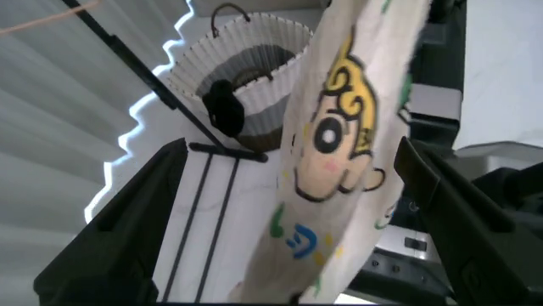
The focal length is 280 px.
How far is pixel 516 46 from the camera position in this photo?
114.5 cm

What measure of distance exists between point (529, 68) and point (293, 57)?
943 mm

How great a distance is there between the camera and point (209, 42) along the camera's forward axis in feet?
3.34

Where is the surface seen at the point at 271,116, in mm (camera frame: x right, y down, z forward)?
(5, -139, 1016)

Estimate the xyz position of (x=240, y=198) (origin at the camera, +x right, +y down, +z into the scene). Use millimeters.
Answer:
(-131, 194, 1209)

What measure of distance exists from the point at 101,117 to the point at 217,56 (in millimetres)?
653

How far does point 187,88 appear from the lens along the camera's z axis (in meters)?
1.06

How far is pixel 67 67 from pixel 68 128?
0.811ft

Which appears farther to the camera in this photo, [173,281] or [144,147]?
[144,147]

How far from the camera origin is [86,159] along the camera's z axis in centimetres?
125.0

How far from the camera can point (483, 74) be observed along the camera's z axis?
3.689ft

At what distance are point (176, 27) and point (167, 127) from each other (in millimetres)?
680

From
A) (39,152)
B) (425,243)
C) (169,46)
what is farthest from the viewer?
(169,46)

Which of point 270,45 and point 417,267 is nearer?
point 417,267

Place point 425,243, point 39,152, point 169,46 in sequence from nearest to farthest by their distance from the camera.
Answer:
point 425,243 < point 39,152 < point 169,46

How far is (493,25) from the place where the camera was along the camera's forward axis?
1.20 m

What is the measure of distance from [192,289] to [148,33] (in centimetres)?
130.1

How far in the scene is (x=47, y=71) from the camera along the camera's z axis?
3.412ft

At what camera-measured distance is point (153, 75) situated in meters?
0.78

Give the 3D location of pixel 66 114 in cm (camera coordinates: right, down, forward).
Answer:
(-84.2, -16.4, 112.7)

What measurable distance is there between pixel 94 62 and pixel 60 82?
0.599 ft

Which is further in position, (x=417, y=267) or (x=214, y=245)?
(x=214, y=245)

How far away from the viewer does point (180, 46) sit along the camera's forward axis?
1686 mm
